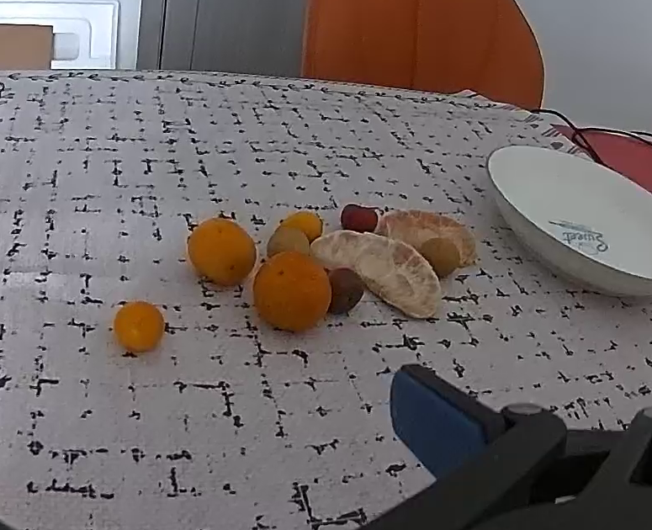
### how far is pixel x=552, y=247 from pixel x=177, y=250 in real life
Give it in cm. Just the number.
26.0

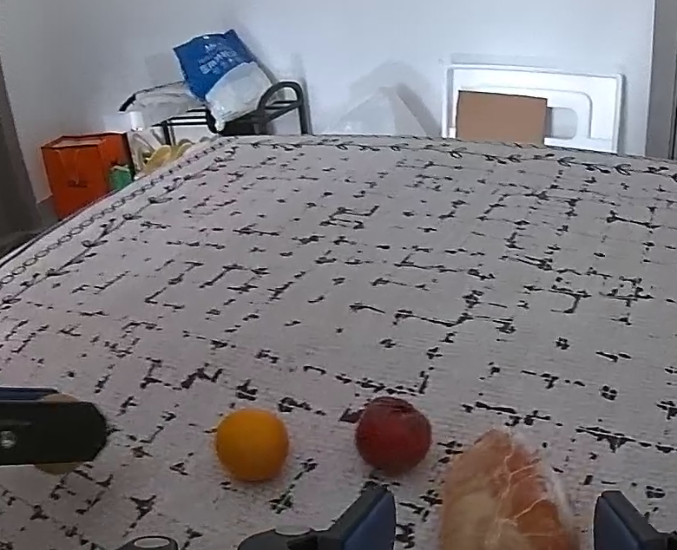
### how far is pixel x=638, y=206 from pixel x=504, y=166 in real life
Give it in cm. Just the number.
10.8

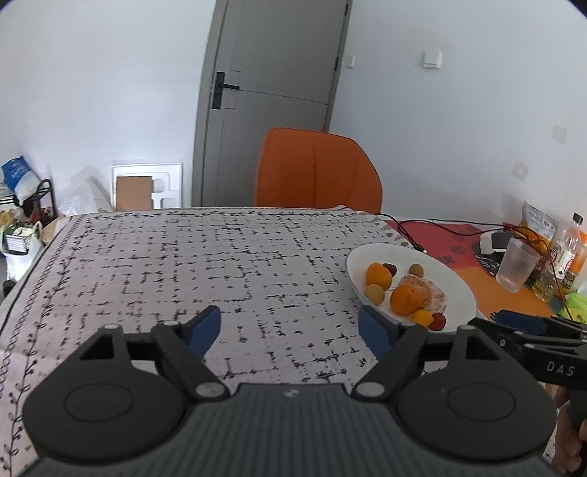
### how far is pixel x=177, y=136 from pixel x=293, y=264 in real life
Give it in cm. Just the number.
147.4

